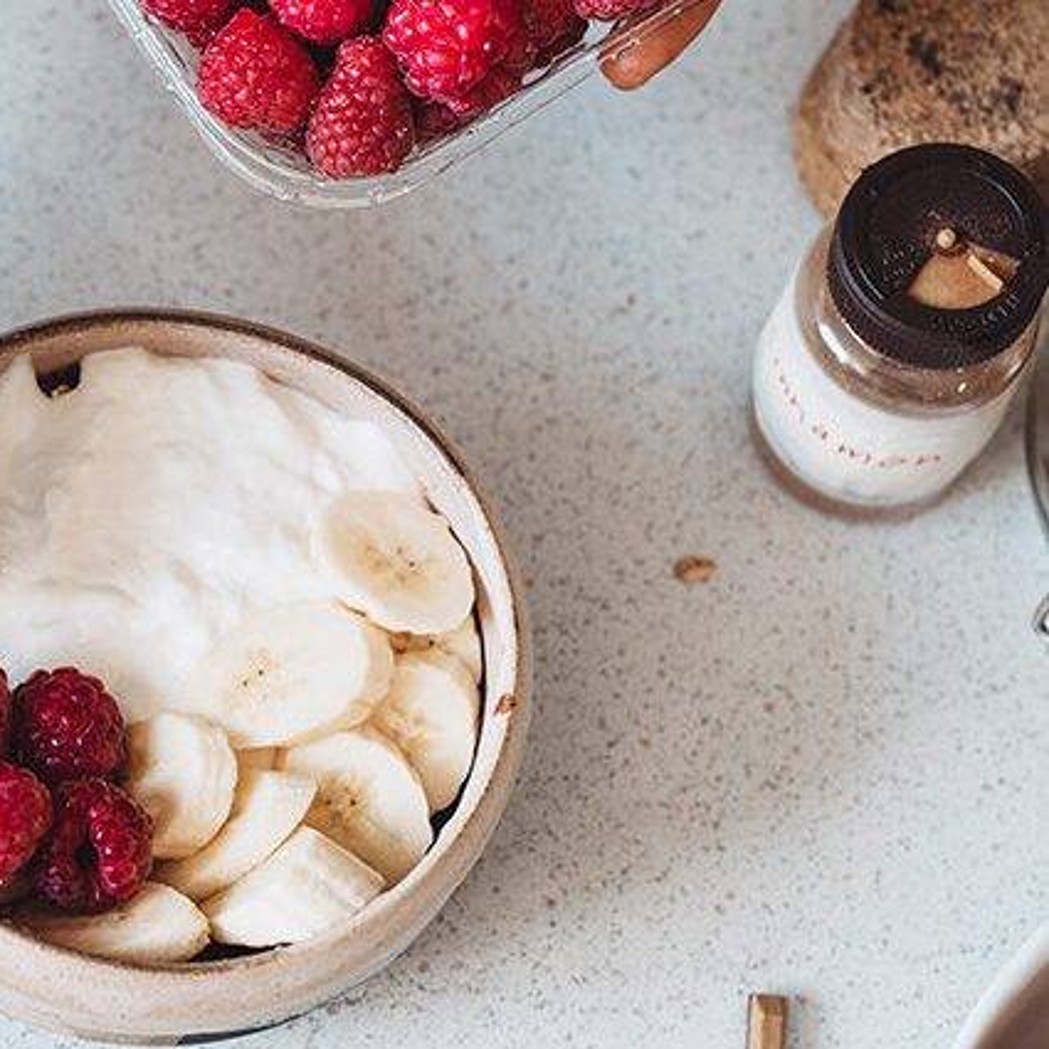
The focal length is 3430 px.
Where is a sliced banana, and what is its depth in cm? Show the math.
Location: (292, 675)
Endpoints: (191, 699), (388, 650)
Apparent span = sqrt((388 - 191)^2 + (699 - 650)^2) = 203 px
Physical span ≈ 3.7 cm
Distance = focal length * physical span / apparent span = 3430 * 3.7 / 203 = 62.5 cm
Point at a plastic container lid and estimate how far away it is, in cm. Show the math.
Location: (909, 243)
Endpoints: (879, 351), (993, 156)
Apparent span = sqrt((993 - 879)^2 + (351 - 156)^2) = 226 px
Physical span ≈ 4.2 cm
Distance = focal length * physical span / apparent span = 3430 * 4.2 / 226 = 63.7 cm
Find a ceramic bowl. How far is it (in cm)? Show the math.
Location: (171, 986)
Endpoints: (30, 1023), (349, 364)
Apparent span = sqrt((349 - 30)^2 + (1023 - 364)^2) = 732 px
Physical span ≈ 13.0 cm
Distance = focal length * physical span / apparent span = 3430 * 13.0 / 732 = 60.9 cm
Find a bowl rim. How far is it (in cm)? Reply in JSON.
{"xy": [223, 966], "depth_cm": 59.9}
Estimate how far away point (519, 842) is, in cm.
67.3
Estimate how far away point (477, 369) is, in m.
0.71
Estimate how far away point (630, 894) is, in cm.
67.1
